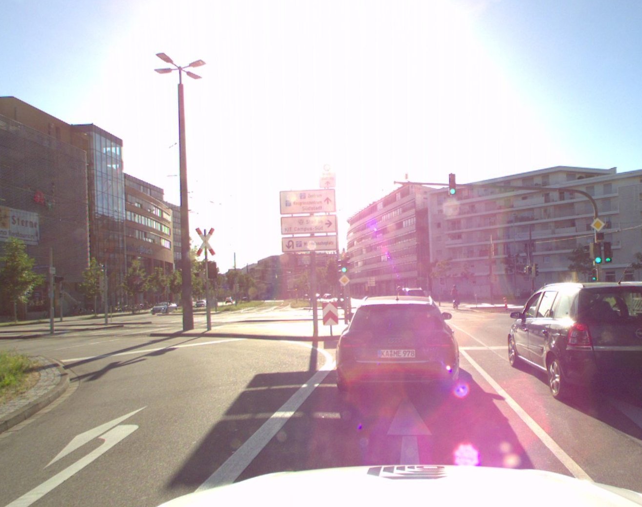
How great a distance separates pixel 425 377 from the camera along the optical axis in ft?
19.8

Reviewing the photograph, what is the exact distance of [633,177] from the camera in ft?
224

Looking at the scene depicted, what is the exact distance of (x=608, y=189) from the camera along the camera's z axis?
7118 centimetres

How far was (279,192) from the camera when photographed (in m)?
17.4

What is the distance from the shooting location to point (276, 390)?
7426 mm

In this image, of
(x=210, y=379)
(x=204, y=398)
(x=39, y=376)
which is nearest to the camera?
(x=204, y=398)

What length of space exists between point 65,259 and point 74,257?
3277 mm

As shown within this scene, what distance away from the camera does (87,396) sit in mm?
8637

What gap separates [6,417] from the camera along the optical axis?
22.7 feet

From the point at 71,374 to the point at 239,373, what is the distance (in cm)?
409

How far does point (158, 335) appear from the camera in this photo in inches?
864

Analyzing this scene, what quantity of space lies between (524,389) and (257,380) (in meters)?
4.59

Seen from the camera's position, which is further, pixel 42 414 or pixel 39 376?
pixel 39 376

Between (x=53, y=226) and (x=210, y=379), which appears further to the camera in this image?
(x=53, y=226)

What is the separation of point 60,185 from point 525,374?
77000 millimetres

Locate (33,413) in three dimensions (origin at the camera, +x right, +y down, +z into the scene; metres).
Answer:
(-4.06, 2.31, 7.53)

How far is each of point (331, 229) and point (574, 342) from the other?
1191 centimetres

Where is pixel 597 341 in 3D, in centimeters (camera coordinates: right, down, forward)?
(339, 105, 526)

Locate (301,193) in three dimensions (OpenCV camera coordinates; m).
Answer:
(-0.53, -2.04, 17.21)

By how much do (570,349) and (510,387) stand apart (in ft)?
5.32

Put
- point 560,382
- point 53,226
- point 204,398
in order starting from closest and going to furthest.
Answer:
point 560,382
point 204,398
point 53,226

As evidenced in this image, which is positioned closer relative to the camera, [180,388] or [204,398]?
[204,398]

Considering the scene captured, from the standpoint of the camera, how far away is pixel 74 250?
238 ft
